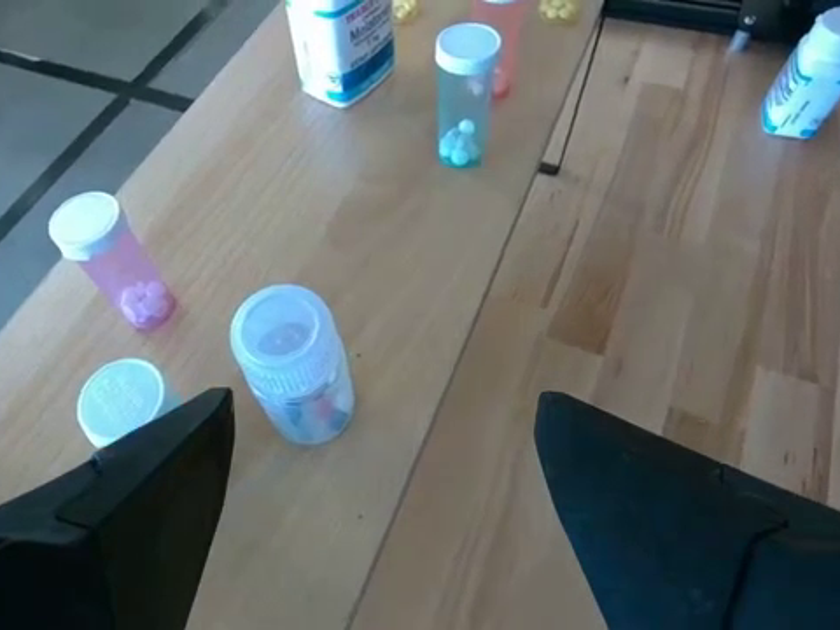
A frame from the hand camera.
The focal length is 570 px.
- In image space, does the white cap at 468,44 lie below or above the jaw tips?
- Above
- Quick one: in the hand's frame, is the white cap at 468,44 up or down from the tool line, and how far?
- Up: 8.3 centimetres
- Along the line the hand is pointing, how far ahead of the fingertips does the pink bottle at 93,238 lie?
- 9.8 centimetres
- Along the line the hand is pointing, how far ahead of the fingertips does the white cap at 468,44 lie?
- 16.4 centimetres
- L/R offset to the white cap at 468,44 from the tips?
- Right: 4.0 centimetres
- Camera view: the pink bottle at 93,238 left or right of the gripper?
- Left
